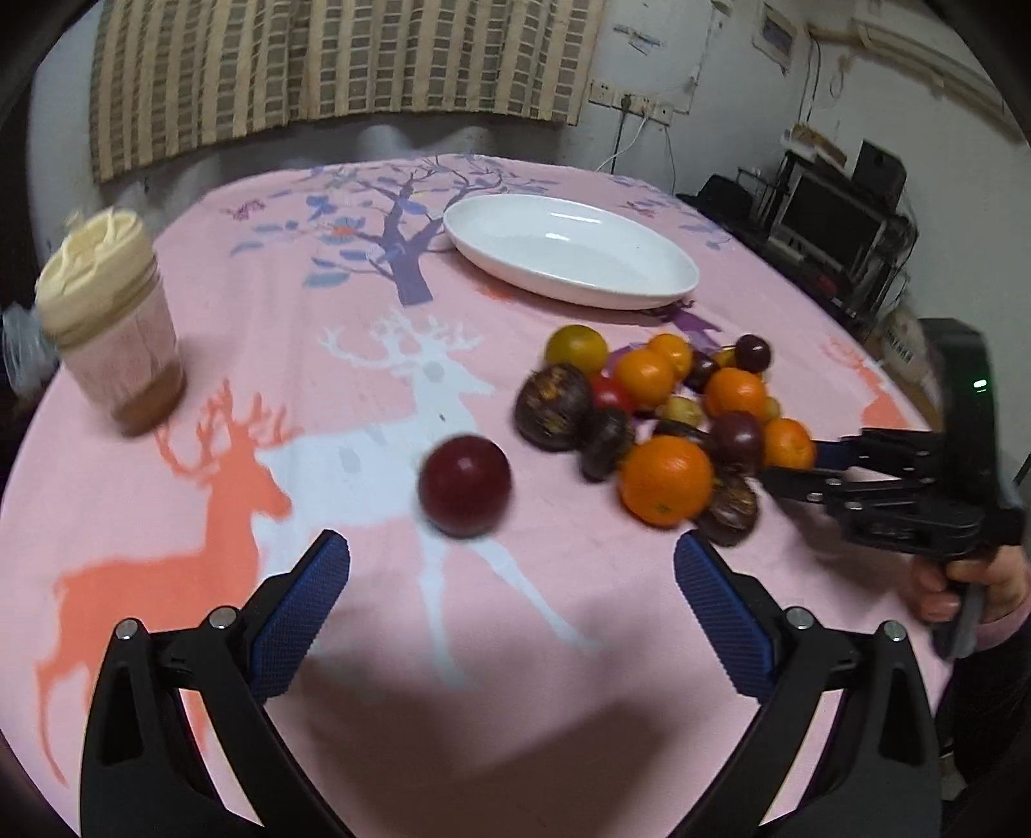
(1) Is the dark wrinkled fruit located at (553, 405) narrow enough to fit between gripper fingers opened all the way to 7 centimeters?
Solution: yep
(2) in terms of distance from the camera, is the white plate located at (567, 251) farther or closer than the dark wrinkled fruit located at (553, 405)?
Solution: farther
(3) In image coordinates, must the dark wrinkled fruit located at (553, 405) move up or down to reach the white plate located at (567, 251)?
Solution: up
